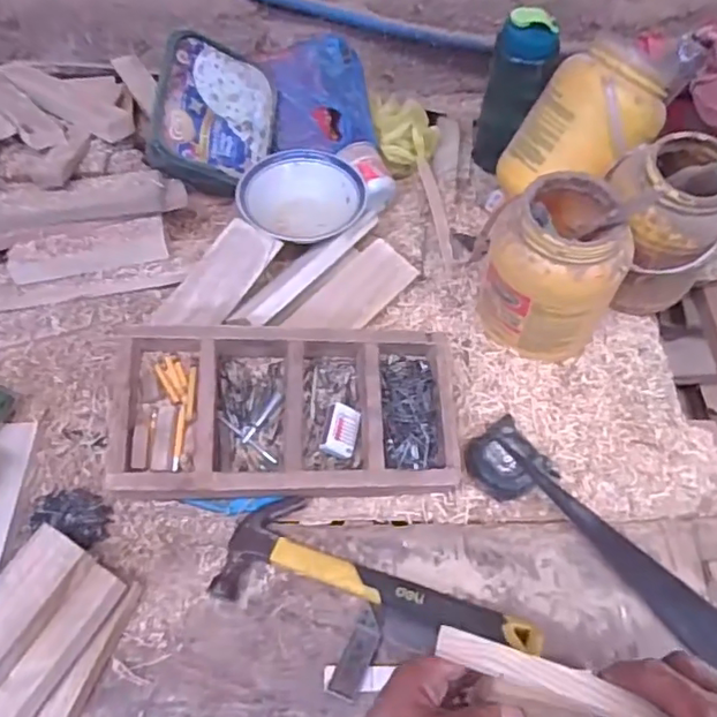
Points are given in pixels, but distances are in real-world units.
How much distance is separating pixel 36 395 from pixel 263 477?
0.34 meters

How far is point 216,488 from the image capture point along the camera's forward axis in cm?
64.6

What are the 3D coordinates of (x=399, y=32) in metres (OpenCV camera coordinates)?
(0.066, -0.527, 1.037)

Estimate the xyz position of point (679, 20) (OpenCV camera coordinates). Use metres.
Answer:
(0.520, -0.548, 1.038)

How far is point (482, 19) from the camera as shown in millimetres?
1047

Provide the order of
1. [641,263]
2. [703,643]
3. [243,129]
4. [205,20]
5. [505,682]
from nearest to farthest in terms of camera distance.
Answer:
[505,682], [703,643], [641,263], [243,129], [205,20]

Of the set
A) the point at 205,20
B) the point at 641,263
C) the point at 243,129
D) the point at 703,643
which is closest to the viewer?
the point at 703,643

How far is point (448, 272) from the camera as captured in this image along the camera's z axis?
0.88 m

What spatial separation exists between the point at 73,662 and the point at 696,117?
993mm

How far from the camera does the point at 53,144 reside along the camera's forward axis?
87.4cm

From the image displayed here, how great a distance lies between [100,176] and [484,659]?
2.515 ft

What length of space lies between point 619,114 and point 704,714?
684 millimetres

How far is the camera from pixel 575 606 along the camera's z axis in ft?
2.20

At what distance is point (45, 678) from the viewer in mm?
597

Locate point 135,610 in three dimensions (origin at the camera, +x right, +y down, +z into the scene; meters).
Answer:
(-0.234, 0.264, 0.672)

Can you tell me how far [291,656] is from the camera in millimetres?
642

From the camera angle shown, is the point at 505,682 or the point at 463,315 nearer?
the point at 505,682

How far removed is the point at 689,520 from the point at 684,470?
0.08 m

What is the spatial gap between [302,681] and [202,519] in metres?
0.21

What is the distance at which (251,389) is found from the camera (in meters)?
0.76

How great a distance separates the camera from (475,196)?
3.285ft

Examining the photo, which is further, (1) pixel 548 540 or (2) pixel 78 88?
(2) pixel 78 88

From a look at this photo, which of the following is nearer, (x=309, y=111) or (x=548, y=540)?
(x=548, y=540)
